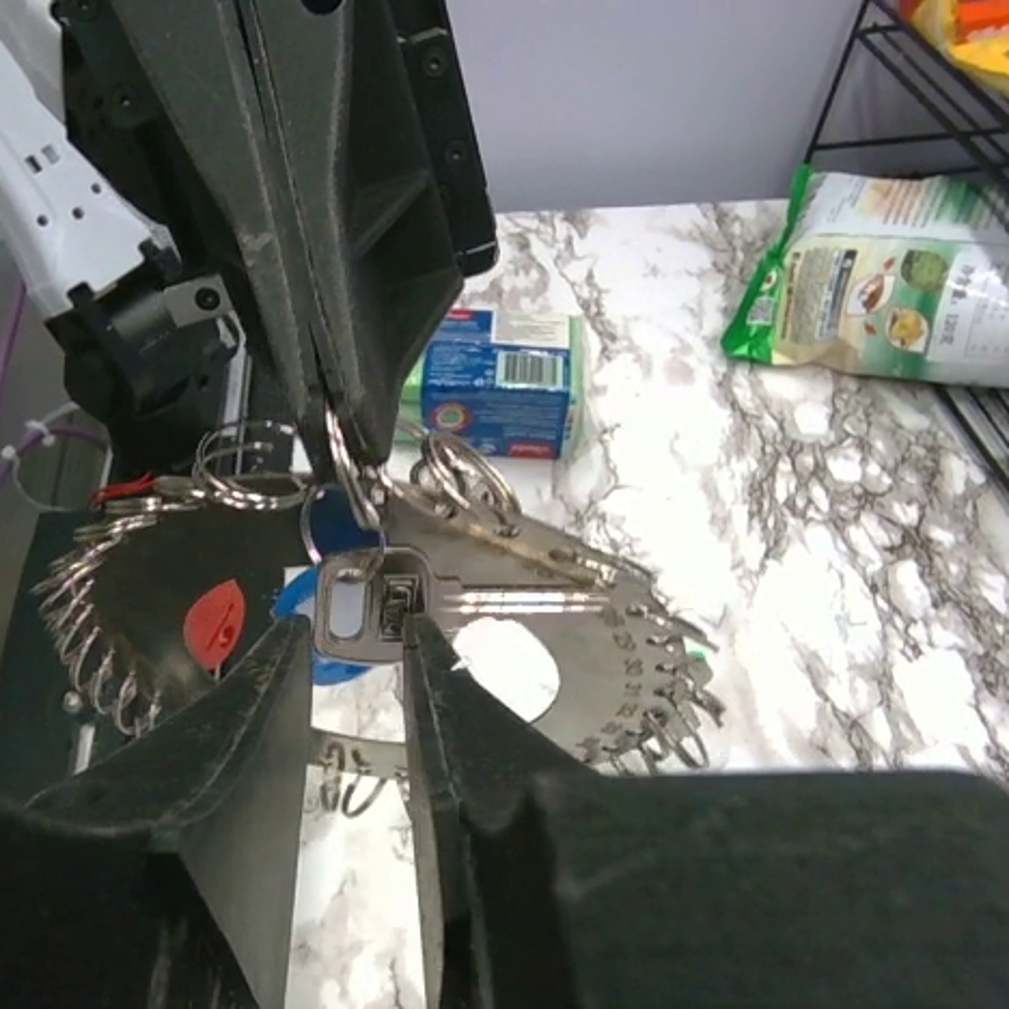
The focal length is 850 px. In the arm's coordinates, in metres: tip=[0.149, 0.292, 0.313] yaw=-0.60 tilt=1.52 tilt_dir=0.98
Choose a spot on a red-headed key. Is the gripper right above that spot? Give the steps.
Red-headed key: at (212, 628)
Going straight down, the gripper lands at: (357, 654)
Offset right in the picture ≈ -0.032 m
Offset up in the picture ≈ 0.015 m
Picture right, in the arm's axes = (cos(yaw), sin(yaw)) = (cos(-0.60), sin(-0.60)) = (0.825, -0.565)
Picture up, in the arm's axes = (-sin(yaw), cos(yaw)) = (0.565, 0.825)
Move = offset right * picture right + offset up * picture up = -0.032 * (0.825, -0.565) + 0.015 * (0.565, 0.825) = (-0.018, 0.030) m
New position = tip + move = (0.149, 0.292) + (-0.018, 0.030) = (0.131, 0.322) m
Length of the move = sqrt((-0.018)^2 + 0.030^2) = 0.035 m
Lined up (within 0.02 m)? 0.035 >= 0.02, so no
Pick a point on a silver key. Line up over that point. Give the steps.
Silver key: at (447, 596)
Going straight down, the gripper lands at: (357, 654)
Offset right in the picture ≈ 0.016 m
Offset up in the picture ≈ 0.010 m
Picture right, in the arm's axes = (cos(yaw), sin(yaw)) = (cos(-0.60), sin(-0.60)) = (0.825, -0.565)
Picture up, in the arm's axes = (-sin(yaw), cos(yaw)) = (0.565, 0.825)
Move = offset right * picture right + offset up * picture up = 0.016 * (0.825, -0.565) + 0.010 * (0.565, 0.825) = (0.019, -0.001) m
New position = tip + move = (0.149, 0.292) + (0.019, -0.001) = (0.168, 0.291) m
Length of the move = sqrt(0.019^2 + (-0.001)^2) = 0.019 m
Lined up before the move (within 0.02 m)? 0.019 < 0.02, so yes
